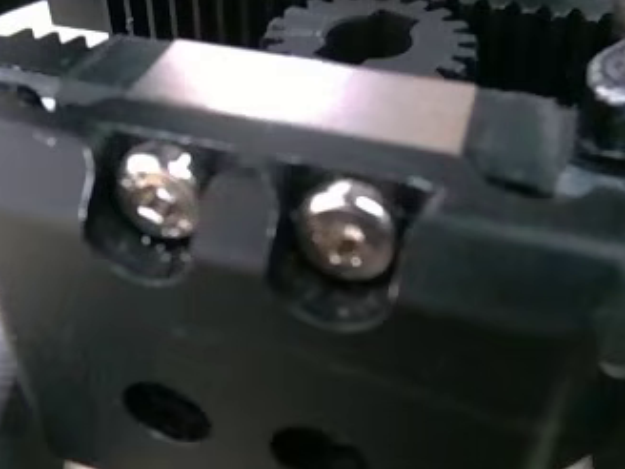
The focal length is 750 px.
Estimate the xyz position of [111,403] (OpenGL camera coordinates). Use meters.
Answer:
(-0.016, -0.013, -0.059)

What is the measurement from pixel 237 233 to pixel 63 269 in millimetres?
14

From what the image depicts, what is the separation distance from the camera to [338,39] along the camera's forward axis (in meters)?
0.077

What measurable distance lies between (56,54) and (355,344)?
0.106 ft

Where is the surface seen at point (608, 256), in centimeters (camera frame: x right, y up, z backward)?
(1.6, -0.1, -4.3)

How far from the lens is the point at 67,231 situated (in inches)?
1.98

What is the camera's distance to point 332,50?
7.7 cm

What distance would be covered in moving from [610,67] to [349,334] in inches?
1.14

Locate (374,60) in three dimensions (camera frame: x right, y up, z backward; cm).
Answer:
(0.6, 1.7, -7.4)

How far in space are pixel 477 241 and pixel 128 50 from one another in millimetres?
31

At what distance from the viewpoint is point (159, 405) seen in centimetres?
6.1

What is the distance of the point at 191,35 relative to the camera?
7.1 cm

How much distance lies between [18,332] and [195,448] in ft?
0.055

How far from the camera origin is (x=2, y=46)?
0.058 metres

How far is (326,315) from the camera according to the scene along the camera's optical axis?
0.049m

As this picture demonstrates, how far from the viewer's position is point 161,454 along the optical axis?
0.202 ft

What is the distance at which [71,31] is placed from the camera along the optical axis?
0.244 ft
